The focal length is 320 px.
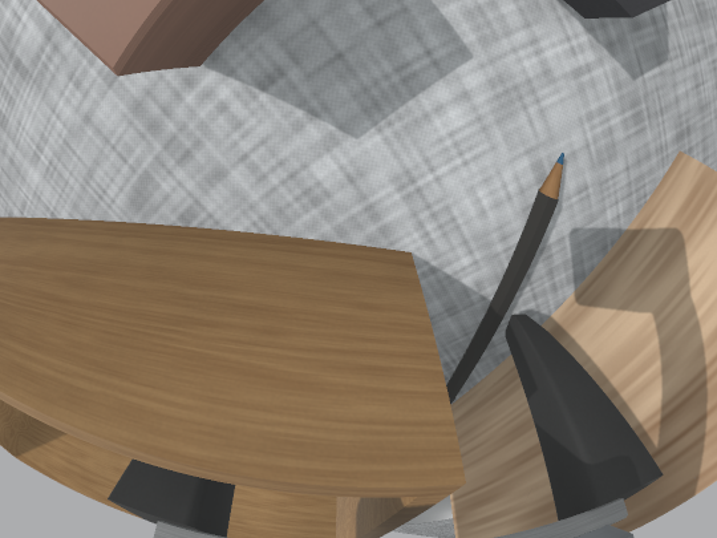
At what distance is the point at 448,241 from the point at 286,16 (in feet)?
0.261

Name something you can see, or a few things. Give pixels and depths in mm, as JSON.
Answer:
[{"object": "block", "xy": [643, 359], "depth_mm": 74}, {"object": "bin", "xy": [199, 367], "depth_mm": 54}, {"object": "pencil", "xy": [510, 276], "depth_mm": 101}]

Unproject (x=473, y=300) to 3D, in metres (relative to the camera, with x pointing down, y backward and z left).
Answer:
(0.011, -0.114, -0.043)

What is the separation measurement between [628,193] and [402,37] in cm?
9.4

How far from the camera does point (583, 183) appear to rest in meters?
0.087

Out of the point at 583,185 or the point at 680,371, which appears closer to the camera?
the point at 680,371

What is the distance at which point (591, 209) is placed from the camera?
0.092 meters

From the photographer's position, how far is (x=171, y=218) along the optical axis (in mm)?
91

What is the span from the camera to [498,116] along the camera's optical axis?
0.251 feet

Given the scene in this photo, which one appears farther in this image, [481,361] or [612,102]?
[481,361]

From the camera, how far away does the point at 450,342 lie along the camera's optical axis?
127 millimetres

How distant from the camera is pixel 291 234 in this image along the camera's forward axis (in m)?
0.097

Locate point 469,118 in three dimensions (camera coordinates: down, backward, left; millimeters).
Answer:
(-41, -77, -30)

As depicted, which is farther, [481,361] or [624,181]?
[481,361]

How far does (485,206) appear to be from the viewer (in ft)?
0.303

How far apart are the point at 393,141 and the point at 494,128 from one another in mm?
29

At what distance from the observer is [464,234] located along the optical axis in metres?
0.098

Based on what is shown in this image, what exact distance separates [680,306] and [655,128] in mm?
61
